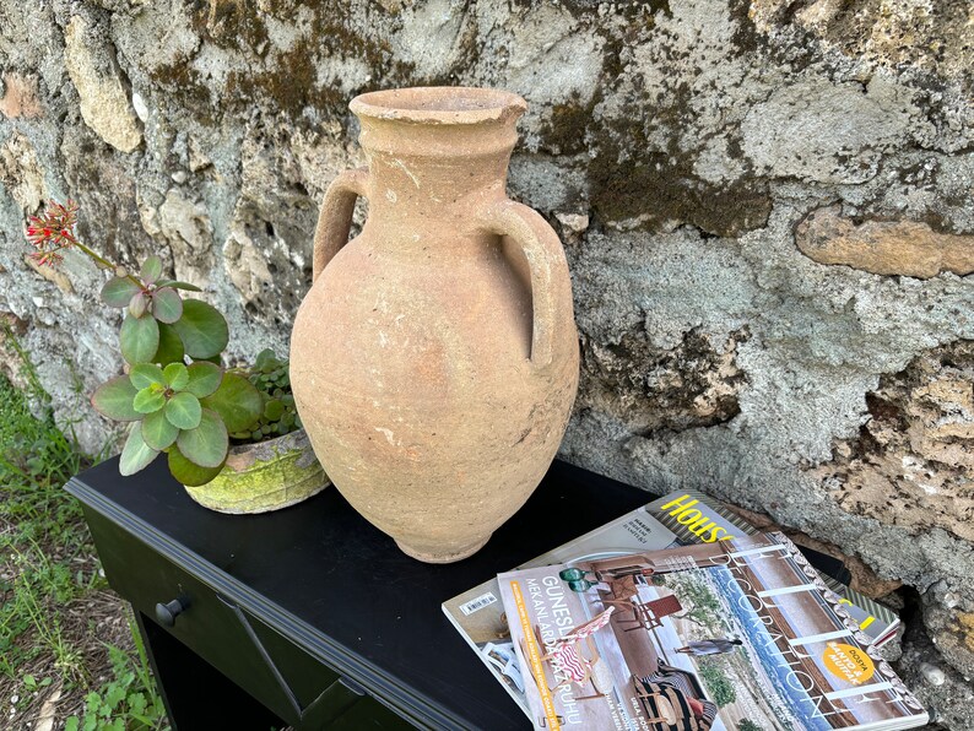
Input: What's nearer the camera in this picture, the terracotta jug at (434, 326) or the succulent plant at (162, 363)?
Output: the terracotta jug
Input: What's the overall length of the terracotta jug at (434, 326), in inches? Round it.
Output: 13 in
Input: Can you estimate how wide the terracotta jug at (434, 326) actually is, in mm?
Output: 201 mm
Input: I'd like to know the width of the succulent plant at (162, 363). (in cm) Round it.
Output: 13 cm
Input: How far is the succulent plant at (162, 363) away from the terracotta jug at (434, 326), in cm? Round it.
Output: 29 cm
